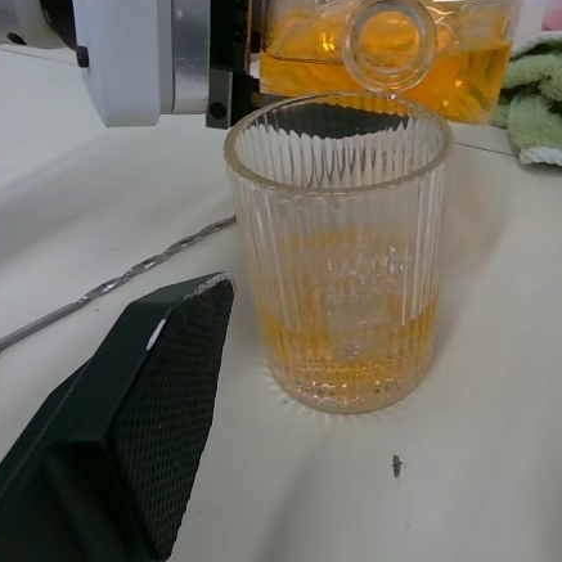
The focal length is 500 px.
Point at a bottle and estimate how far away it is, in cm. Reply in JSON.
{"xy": [383, 21], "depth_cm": 15.5}
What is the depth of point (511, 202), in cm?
28.4
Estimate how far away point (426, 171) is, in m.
0.134
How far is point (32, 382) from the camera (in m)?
0.191
